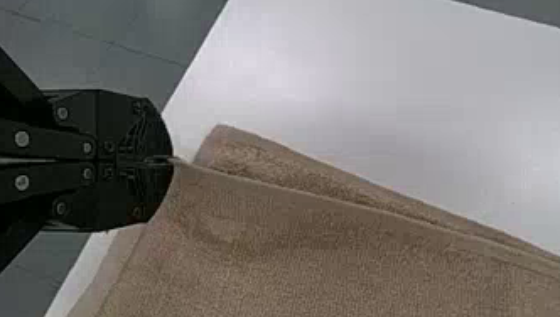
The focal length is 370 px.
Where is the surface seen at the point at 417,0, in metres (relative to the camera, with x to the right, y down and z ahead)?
(0.124, -0.142, 0.323)

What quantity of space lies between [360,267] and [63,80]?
1411 mm

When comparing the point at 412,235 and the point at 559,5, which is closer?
the point at 412,235

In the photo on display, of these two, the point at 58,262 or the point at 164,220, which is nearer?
the point at 164,220

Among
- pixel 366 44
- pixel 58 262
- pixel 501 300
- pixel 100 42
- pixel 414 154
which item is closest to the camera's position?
pixel 501 300

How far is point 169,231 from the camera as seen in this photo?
233 millimetres

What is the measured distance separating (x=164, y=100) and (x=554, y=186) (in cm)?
120.8

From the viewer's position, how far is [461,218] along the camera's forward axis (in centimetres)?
23.6

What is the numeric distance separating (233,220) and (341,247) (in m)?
0.071

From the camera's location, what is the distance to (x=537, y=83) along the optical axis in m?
0.284

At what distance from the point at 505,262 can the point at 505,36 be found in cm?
19.7

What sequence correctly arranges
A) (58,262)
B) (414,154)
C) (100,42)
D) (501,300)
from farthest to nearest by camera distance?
(100,42)
(58,262)
(414,154)
(501,300)

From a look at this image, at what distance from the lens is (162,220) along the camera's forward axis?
23.6 cm

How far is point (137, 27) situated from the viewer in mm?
1426

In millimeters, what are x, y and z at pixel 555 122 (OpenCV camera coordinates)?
(211, -28, 269)

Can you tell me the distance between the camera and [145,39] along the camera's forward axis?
1.401 metres

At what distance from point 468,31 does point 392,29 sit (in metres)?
0.066

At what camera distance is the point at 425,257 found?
0.225 metres

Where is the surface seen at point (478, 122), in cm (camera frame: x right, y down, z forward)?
(15.0, -2.8, 27.0)

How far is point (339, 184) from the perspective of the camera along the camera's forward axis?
247 millimetres

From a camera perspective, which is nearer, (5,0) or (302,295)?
(302,295)

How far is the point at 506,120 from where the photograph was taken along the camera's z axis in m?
0.270

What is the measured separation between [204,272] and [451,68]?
24.4cm
